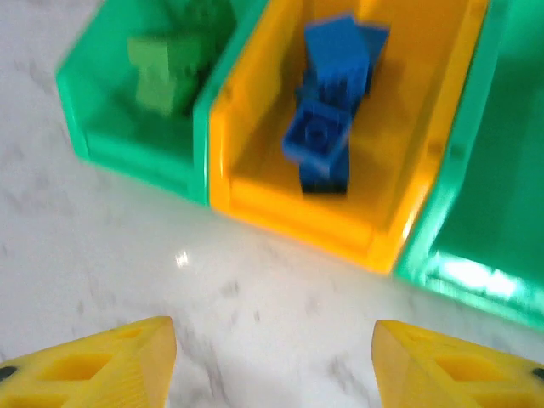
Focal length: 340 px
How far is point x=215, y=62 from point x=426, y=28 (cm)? 15.6 cm
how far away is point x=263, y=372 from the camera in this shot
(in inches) 8.4 in
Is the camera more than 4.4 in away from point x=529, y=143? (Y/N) Y
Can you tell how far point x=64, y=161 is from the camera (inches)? 11.6 in
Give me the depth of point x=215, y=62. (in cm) 26.6 cm
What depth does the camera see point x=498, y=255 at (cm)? 20.8 cm
